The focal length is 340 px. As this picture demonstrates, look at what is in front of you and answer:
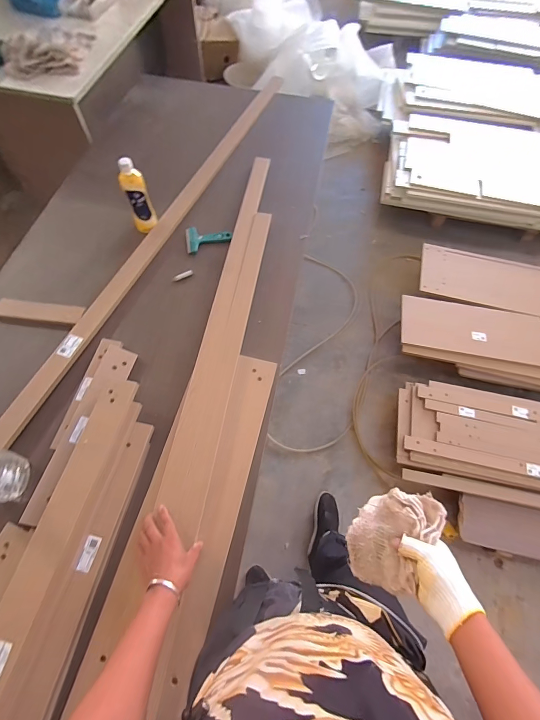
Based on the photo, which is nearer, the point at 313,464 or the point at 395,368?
the point at 313,464

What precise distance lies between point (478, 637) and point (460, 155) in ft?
6.942

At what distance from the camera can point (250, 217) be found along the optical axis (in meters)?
1.046

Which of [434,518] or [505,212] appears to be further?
[505,212]

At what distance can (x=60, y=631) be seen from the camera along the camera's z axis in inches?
23.45

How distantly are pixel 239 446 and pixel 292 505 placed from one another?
682 millimetres

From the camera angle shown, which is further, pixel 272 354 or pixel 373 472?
pixel 373 472

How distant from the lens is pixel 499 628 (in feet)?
3.864

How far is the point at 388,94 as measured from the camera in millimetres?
2120

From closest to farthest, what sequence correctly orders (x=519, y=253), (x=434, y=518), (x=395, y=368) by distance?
(x=434, y=518) → (x=395, y=368) → (x=519, y=253)

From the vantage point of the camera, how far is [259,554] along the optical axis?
123.6cm

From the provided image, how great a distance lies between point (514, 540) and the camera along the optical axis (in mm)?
1256

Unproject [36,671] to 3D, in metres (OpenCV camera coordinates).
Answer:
(-0.384, 0.511, 0.561)

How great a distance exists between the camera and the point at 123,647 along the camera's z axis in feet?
1.493

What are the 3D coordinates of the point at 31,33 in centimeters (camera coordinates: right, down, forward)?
(-78.6, -107.5, 112.1)

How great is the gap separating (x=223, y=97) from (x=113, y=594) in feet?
5.788

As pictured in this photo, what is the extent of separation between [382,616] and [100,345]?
82.6cm

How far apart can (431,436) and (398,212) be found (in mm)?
1332

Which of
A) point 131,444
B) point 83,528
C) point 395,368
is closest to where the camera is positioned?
point 83,528

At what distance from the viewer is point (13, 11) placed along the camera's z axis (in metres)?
1.328

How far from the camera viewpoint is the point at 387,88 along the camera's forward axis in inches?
86.47

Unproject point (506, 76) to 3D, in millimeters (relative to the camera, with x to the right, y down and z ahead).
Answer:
(1353, -1623, 1941)

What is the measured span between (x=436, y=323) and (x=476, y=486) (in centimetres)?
66.2
